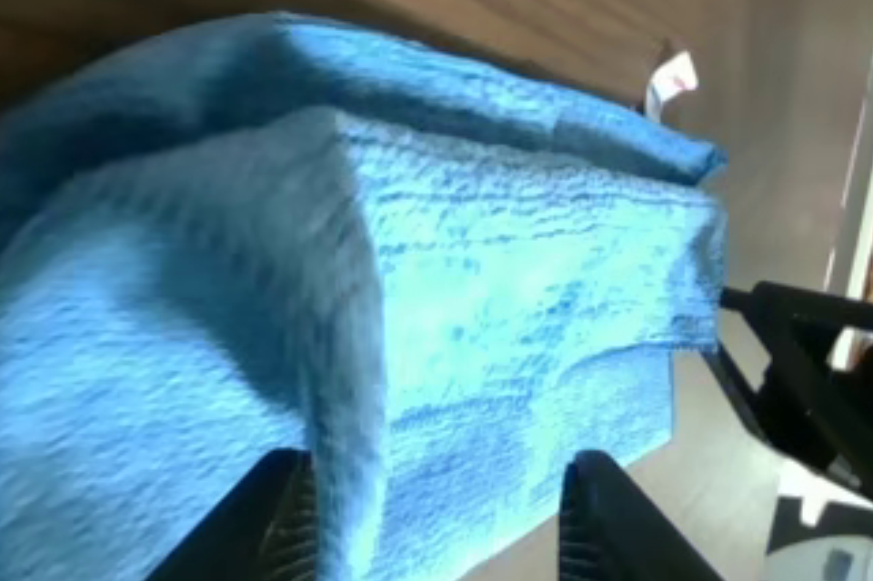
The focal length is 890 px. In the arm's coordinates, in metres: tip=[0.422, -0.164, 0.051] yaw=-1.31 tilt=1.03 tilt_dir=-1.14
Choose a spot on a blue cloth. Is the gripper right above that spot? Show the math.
Blue cloth: pixel (328, 244)
Going straight down, the gripper lands at: (109, 367)
Offset right in the image: about 0.018 m
Offset up in the image: about 0.017 m
Image right, in the arm's axes = (cos(yaw), sin(yaw)) = (cos(-1.31), sin(-1.31)) = (0.258, -0.966)
Image up, in the arm's axes = (-sin(yaw), cos(yaw)) = (0.966, 0.258)
Move = offset right * image right + offset up * image up = 0.018 * (0.258, -0.966) + 0.017 * (0.966, 0.258) = (0.021, -0.013) m
New position = tip + move = (0.422, -0.164) + (0.021, -0.013) = (0.443, -0.177) m
Distance to move = sqrt(0.021^2 + (-0.013)^2) = 0.025 m
Lined up (within 0.02 m)? 0.025 >= 0.02, so no
